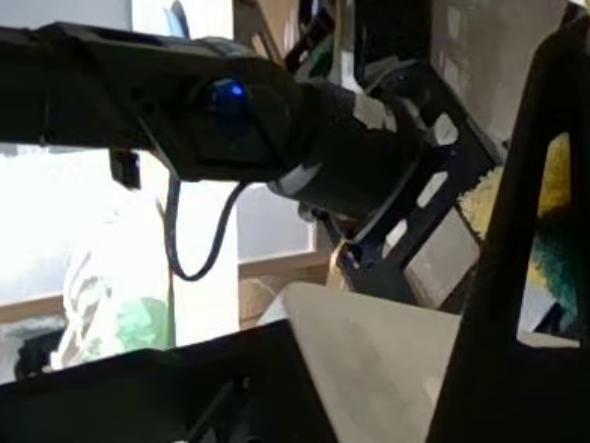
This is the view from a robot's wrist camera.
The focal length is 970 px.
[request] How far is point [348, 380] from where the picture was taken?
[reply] around 13.4 inches
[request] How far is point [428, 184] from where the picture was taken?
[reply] around 26.7 inches
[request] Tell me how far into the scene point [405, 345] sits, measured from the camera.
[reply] around 14.9 inches
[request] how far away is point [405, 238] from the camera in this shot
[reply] around 27.1 inches
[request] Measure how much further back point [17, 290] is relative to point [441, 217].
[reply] around 121.8 inches
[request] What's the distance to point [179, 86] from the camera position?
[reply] around 23.8 inches
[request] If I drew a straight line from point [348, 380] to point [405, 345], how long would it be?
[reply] around 1.7 inches
